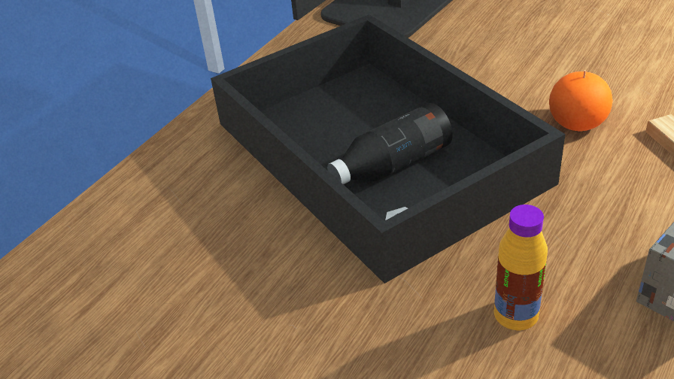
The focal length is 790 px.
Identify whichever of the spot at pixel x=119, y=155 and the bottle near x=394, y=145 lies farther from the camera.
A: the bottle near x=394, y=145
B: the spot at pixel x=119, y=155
B: the spot at pixel x=119, y=155
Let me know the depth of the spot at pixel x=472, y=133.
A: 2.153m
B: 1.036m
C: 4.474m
B: 1.036m
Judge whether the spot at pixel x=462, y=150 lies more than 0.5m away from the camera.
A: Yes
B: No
A: Yes
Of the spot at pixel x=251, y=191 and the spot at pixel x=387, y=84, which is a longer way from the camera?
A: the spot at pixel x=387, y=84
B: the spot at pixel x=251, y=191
A: the spot at pixel x=387, y=84
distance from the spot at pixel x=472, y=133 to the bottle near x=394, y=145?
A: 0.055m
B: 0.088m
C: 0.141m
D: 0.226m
C: 0.141m
